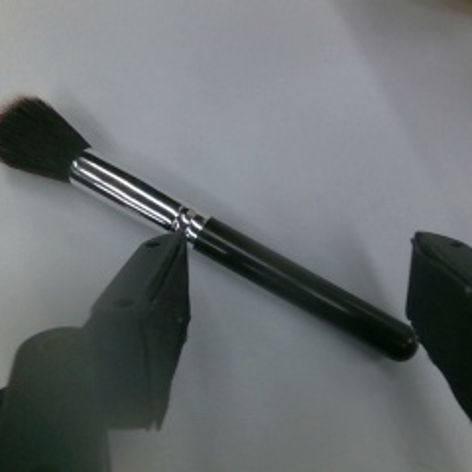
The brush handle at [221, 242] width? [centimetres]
1.0 cm
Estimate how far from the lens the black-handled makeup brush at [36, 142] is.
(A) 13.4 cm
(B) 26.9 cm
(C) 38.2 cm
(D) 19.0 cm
A
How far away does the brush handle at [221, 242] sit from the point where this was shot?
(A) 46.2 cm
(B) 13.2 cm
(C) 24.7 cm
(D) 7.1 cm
B
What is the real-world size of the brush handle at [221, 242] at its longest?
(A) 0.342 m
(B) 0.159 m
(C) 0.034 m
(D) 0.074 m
D
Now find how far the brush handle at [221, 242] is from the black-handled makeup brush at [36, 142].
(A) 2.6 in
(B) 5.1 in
A
